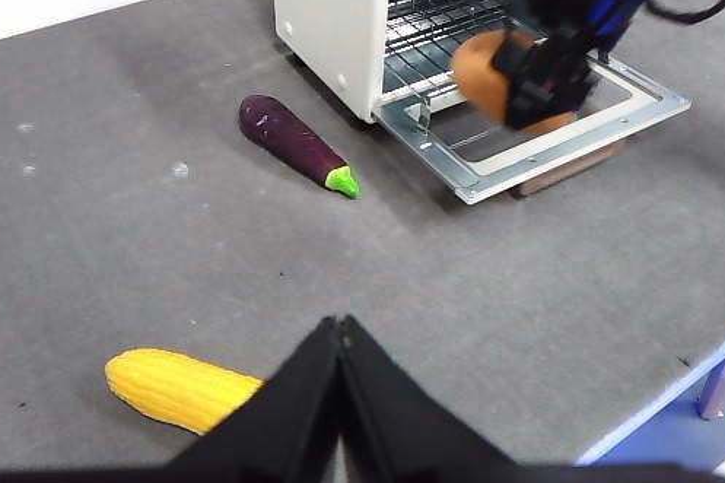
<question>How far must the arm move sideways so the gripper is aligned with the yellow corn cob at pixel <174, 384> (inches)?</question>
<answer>left 4.4 in</answer>
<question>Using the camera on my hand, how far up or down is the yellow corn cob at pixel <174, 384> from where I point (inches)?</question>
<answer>down 7.9 in</answer>
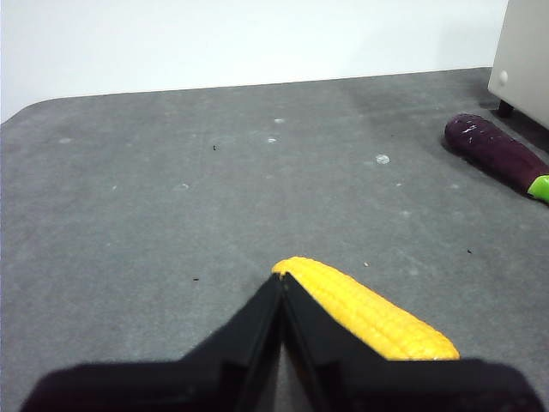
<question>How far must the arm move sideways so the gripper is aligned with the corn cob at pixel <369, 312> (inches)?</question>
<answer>right 1.9 in</answer>
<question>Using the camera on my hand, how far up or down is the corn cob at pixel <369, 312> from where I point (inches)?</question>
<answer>down 2.3 in</answer>
